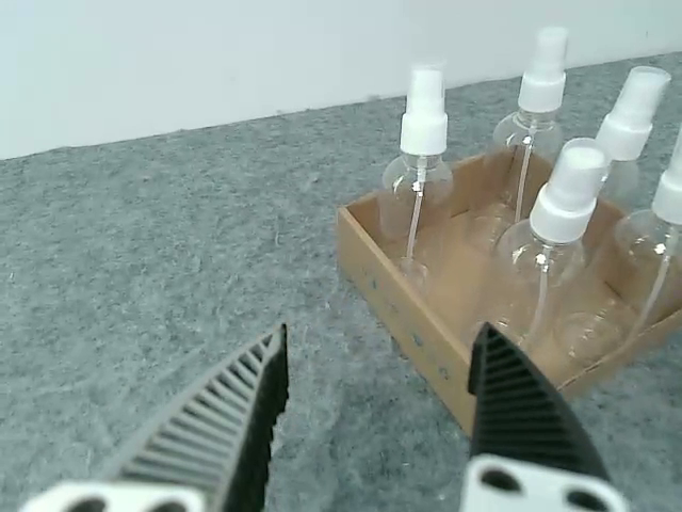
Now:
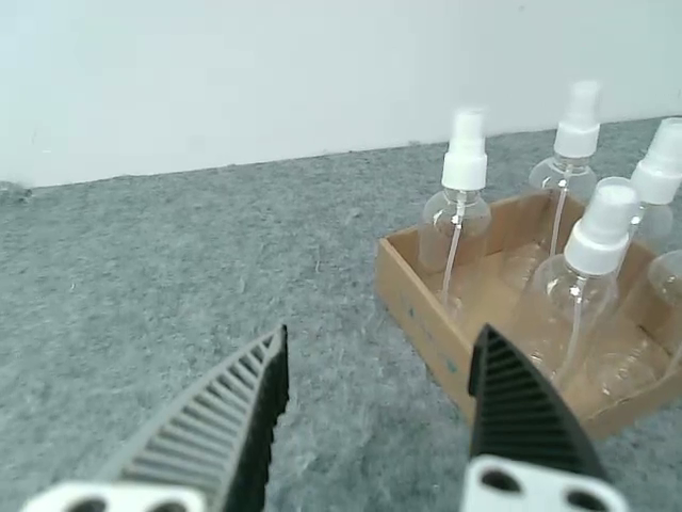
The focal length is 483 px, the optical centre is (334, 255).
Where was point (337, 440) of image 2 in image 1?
[304, 423]
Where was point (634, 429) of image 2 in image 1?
[600, 389]
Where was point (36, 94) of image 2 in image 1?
out of view
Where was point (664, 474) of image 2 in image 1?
[630, 432]
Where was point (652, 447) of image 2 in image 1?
[618, 406]
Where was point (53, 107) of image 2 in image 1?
out of view
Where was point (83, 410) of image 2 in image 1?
[31, 411]
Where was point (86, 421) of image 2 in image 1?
[36, 424]
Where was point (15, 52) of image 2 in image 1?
out of view
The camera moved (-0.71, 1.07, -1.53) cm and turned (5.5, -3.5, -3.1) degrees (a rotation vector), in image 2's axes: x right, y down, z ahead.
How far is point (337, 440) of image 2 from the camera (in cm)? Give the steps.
In image 1: (304, 423)
Lens distortion: small
Without the rotation = (304, 423) rotated by (-5.5, 3.5, 3.1) degrees = (322, 475)
Disparity in y = 475 − 440 = 35 px
Pixels from centre = 475 − 255 = 220 px
Depth = (focal length × move down − pixels from centre × move ahead) ÷ disparity = (483 × 1.07 − 220 × (-1.53)) ÷ 35 = (516.81 − (-336.6)) ÷ 35 = 853.41 ÷ 35 = 24.4 cm
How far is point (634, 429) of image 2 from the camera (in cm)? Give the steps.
In image 1: (600, 389)
Lens distortion: small
Without the rotation = (600, 389) rotated by (-5.5, 3.5, 3.1) degrees = (640, 463)
Disparity in y = 463 − 429 = 34 px
Pixels from centre = 463 − 255 = 208 px
Depth = (focal length × move down − pixels from centre × move ahead) ÷ disparity = (483 × 1.07 − 208 × (-1.53)) ÷ 34 = (516.81 − (-318.24)) ÷ 34 = 835.05 ÷ 34 = 24.6 cm
